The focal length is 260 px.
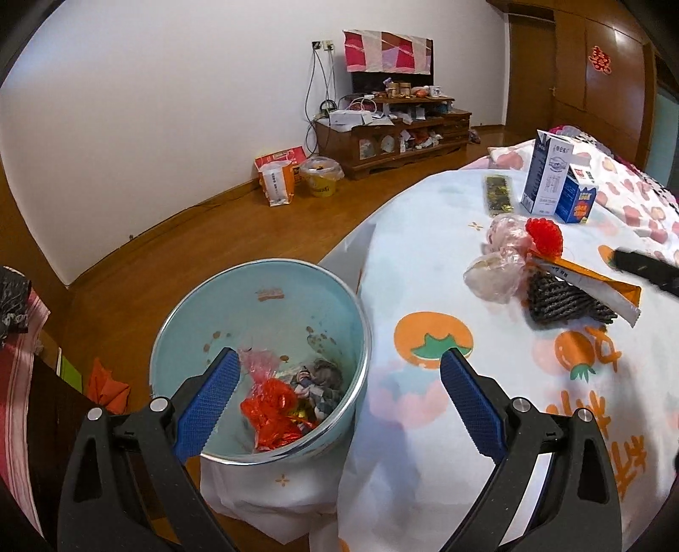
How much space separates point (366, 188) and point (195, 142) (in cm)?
122.9

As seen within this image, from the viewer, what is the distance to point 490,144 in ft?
8.184

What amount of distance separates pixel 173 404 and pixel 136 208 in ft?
6.575

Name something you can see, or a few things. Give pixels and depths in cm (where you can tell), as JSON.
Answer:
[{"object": "shorter blue carton", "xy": [576, 198]}, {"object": "light blue round bin", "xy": [263, 306], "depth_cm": 33.2}, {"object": "round bench", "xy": [446, 446], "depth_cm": 13.5}, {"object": "flat dark patterned packet", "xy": [499, 194], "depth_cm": 33.3}, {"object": "tall white-and-blue carton", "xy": [548, 174], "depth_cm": 27.1}]

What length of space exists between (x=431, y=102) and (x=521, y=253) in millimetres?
2071

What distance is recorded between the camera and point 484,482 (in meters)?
0.110

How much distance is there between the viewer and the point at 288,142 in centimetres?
177.5

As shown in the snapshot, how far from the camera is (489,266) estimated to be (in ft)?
0.697

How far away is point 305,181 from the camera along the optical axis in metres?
1.605

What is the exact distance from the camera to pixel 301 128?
175.4cm

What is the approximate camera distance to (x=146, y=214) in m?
1.472

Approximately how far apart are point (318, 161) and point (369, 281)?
1573 mm

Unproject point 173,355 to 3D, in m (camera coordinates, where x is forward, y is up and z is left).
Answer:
(0.242, -0.085, 0.186)

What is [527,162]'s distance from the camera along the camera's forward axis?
731mm

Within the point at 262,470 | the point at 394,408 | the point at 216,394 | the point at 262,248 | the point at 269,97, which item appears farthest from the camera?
the point at 269,97

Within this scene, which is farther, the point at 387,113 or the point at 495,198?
the point at 387,113

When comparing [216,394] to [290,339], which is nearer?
[216,394]

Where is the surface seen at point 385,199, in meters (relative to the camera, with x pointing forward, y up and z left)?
(1.562, 0.498, -0.282)
